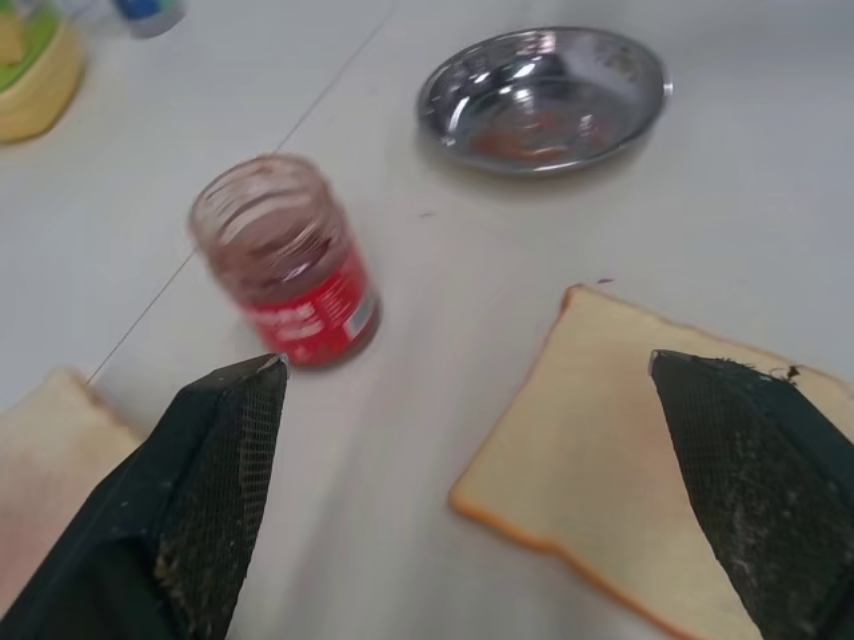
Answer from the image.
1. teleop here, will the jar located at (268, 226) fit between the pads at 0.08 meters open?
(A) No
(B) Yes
B
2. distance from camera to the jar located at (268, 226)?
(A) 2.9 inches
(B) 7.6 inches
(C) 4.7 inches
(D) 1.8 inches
B
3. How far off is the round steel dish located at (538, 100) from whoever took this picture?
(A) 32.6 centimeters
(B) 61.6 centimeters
A
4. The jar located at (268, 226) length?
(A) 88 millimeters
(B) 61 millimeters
A
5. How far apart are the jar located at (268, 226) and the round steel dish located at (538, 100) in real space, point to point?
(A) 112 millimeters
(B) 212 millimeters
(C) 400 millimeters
B
